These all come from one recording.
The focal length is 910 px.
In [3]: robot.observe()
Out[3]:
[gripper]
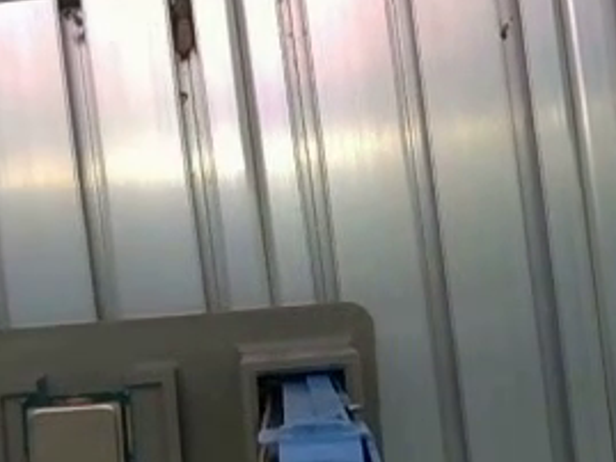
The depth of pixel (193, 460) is 318 millimeters.
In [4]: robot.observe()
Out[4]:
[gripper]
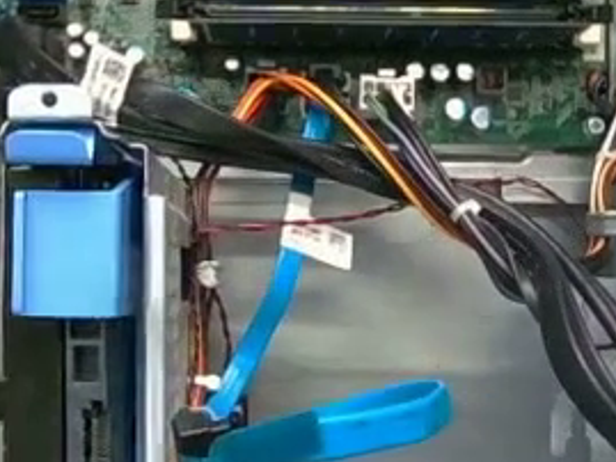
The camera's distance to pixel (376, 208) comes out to 305 millimeters.
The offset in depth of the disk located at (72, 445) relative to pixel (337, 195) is -109 millimeters.
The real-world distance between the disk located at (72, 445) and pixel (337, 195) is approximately 137 millimeters.
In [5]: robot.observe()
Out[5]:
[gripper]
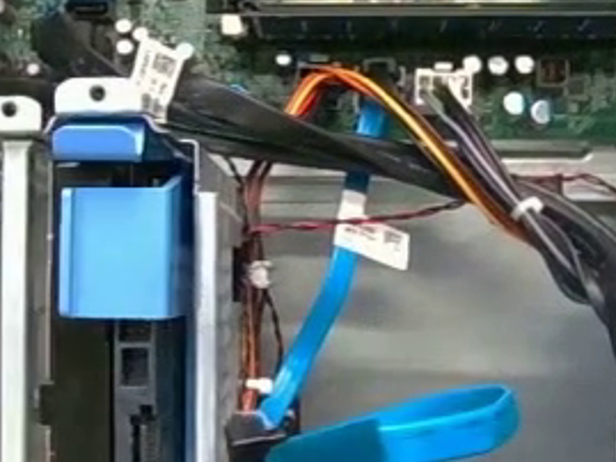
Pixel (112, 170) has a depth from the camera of 187 millimeters.
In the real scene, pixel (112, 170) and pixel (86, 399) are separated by 47 millimeters, point to point.
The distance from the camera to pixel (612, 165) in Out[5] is 328 millimeters.
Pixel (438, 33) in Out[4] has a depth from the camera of 311 millimeters.
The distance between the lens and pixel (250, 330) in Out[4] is 277 millimeters.
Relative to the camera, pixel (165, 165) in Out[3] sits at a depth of 333 millimeters.
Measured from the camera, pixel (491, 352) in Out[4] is 347 millimeters away.
